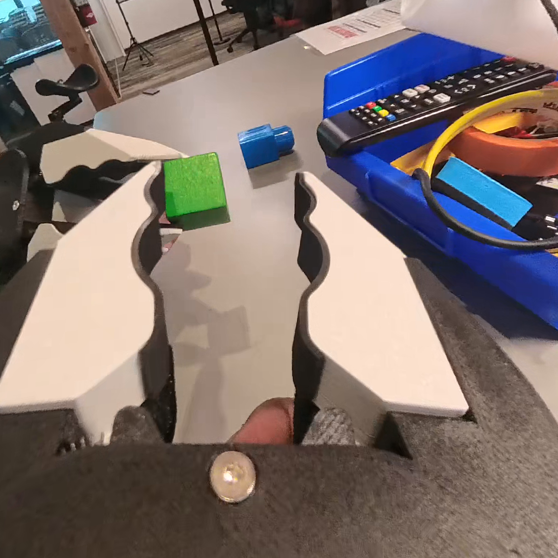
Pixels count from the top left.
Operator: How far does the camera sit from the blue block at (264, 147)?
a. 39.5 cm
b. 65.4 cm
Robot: a.
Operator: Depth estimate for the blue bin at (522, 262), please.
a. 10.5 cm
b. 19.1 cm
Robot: b.
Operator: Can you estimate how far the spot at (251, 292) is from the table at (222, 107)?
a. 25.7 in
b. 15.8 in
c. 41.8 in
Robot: b.
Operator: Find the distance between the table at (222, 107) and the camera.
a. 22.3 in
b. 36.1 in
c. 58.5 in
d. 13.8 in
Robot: a.
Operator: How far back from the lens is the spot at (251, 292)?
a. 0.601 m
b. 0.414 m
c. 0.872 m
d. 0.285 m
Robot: d.
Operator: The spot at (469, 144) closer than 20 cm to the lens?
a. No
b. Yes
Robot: a.
